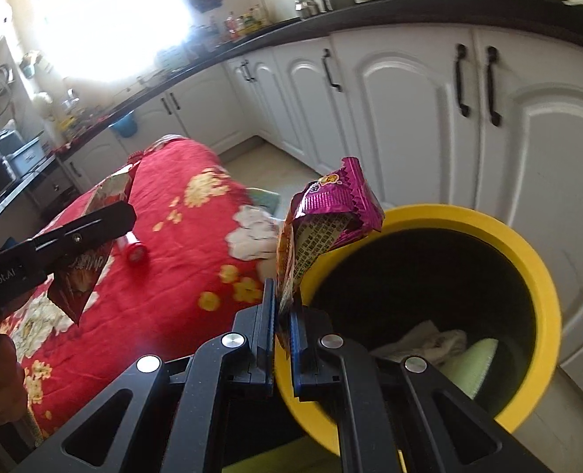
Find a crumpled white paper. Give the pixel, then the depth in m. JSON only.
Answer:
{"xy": [428, 339], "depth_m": 0.366}

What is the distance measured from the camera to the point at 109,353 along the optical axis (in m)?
0.207

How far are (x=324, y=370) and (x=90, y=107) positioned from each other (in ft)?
7.867

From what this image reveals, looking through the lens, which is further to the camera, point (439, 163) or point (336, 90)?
point (336, 90)

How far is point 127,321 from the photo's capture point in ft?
0.760

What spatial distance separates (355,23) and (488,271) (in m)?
0.513

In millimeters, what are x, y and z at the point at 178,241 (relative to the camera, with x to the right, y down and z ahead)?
(-133, 7, 300)

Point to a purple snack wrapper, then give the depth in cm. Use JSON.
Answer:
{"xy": [327, 214], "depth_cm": 8.8}

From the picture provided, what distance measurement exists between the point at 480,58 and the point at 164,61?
220.3cm

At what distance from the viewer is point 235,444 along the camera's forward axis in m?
0.191

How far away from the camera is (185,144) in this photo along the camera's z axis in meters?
0.535

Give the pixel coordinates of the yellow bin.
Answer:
(543, 284)

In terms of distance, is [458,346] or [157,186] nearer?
[458,346]

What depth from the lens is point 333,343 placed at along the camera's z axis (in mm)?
81

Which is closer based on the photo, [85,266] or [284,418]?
[85,266]

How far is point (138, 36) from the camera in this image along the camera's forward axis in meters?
1.440

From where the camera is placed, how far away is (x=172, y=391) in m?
0.064

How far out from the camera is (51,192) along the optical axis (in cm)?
127.9

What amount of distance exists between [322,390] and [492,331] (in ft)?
1.008

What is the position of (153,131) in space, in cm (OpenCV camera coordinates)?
(-87.8, -66.2, 146.3)
